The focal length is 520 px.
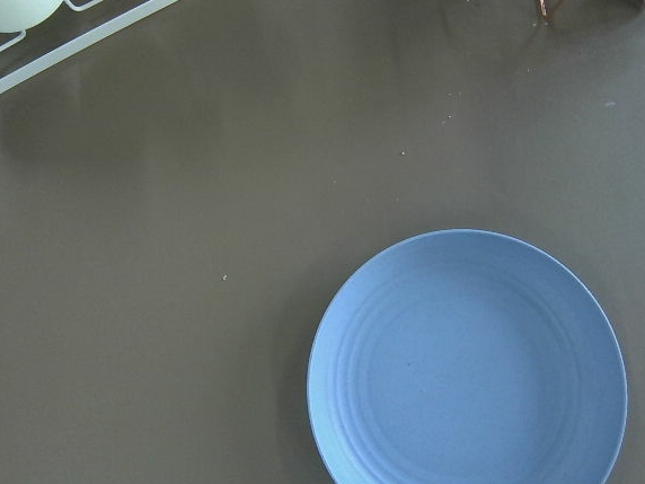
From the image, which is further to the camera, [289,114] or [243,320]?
[289,114]

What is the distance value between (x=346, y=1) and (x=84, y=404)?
385 mm

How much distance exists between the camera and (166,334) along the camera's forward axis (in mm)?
398

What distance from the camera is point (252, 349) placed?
0.399m

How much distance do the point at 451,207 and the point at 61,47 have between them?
0.341 metres

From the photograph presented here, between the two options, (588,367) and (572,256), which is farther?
(572,256)

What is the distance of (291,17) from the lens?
1.450 feet

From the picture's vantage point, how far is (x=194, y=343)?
0.398m

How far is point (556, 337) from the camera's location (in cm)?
39.7

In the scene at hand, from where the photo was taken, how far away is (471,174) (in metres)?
0.425

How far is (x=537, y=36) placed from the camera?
44.4 centimetres

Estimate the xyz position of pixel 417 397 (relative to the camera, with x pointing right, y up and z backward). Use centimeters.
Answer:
(7.1, -11.6, -39.3)

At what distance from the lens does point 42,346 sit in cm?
39.4

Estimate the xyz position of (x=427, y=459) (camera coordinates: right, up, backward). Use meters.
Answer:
(0.077, -0.160, -0.384)

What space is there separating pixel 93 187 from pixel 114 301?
9.3 cm

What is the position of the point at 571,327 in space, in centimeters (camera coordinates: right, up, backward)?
(18.5, -6.4, -39.4)

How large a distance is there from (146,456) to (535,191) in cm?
36.3

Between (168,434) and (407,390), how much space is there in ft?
0.595

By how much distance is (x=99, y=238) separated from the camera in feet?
1.341

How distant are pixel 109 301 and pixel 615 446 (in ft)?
1.261

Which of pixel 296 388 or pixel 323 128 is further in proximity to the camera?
pixel 323 128
